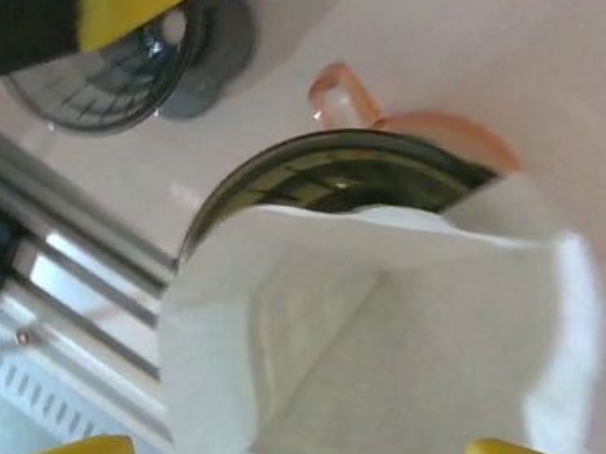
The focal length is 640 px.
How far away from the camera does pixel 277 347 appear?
18.9 centimetres

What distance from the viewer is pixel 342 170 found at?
16.7 cm

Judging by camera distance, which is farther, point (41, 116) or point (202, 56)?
point (202, 56)

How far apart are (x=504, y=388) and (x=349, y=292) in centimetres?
6.5

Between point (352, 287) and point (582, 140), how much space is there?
150 millimetres

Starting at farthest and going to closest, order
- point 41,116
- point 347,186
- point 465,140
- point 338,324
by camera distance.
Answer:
point 465,140
point 41,116
point 338,324
point 347,186

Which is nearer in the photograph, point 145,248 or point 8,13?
point 8,13

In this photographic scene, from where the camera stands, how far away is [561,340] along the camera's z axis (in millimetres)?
139

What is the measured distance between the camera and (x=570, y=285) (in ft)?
0.439

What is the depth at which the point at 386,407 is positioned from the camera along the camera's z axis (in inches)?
7.41

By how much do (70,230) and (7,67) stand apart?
29.4 cm

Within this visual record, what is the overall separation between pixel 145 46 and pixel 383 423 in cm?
22.5

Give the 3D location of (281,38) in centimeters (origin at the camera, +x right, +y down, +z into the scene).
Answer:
(-1.1, -9.5, 32.5)

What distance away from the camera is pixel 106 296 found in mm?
381

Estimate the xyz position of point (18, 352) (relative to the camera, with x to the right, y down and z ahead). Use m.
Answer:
(-0.185, 0.082, 0.410)

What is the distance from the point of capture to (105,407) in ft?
1.299

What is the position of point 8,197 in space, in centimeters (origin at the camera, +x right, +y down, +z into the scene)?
(-18.0, -1.8, 38.8)

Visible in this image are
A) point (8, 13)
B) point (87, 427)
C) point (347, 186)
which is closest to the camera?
point (8, 13)

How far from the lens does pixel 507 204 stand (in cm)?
14.0

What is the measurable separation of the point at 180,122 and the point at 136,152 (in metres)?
0.032

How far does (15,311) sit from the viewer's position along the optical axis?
1.325 ft

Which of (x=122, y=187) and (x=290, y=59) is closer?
(x=290, y=59)

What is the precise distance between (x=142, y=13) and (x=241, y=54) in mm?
225
